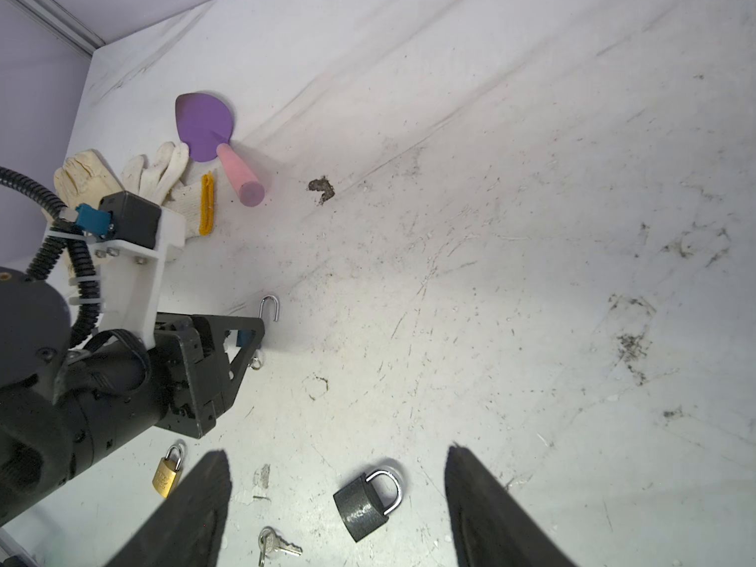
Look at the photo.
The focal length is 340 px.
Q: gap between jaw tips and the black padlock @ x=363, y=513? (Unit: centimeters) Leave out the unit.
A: 17.6
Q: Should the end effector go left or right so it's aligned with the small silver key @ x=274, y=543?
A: left
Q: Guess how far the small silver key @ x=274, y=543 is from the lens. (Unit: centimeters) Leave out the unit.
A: 27.1
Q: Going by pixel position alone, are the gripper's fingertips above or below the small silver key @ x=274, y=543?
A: above
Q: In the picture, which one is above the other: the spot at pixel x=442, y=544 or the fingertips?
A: the fingertips
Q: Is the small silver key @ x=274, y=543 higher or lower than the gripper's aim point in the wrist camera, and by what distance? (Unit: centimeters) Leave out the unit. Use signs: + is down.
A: 21.7
